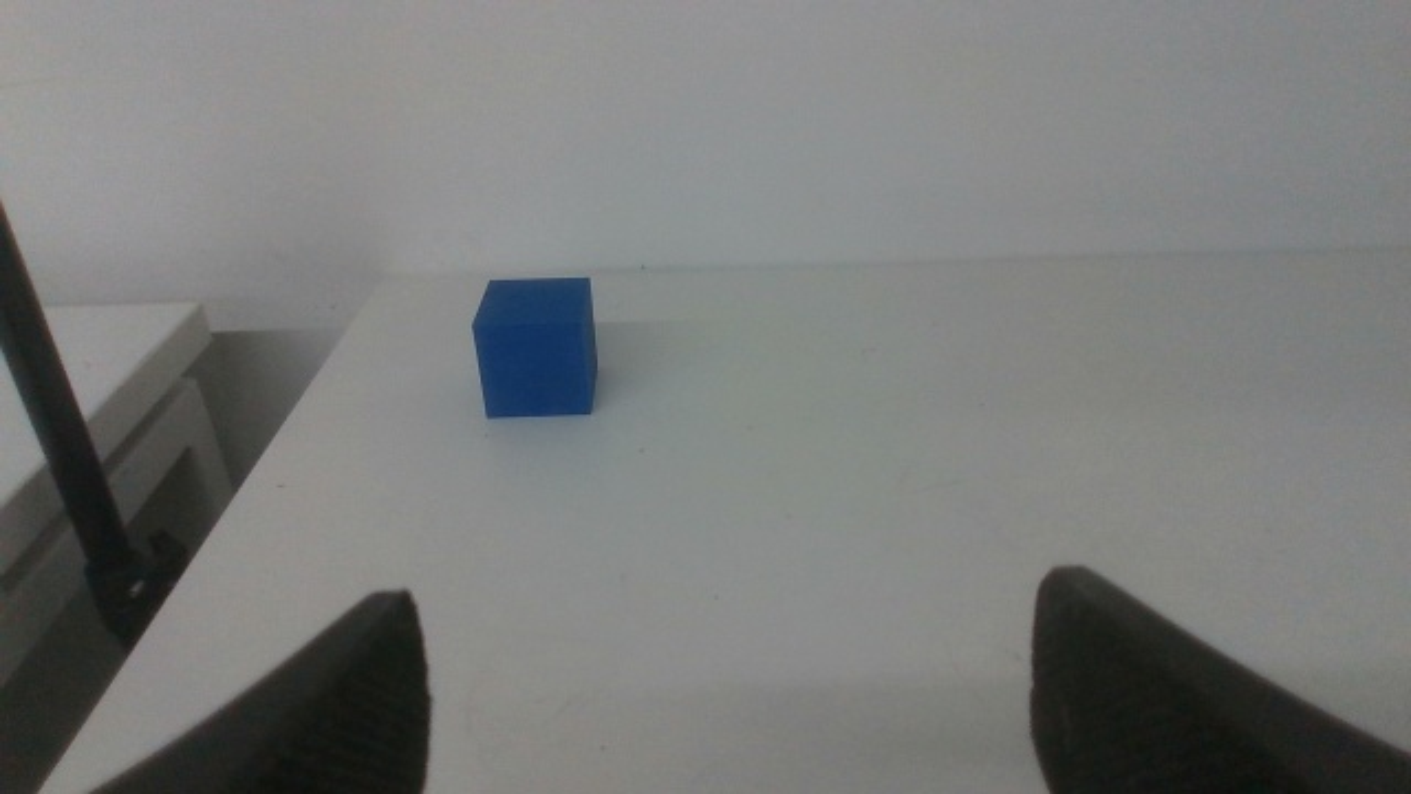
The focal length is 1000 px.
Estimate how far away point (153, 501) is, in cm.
60.4
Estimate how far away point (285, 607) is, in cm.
37.8
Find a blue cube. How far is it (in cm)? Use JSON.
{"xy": [536, 345], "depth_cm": 47.0}
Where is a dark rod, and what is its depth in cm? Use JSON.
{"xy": [31, 353], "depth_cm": 42.0}
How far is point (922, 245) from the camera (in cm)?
64.5
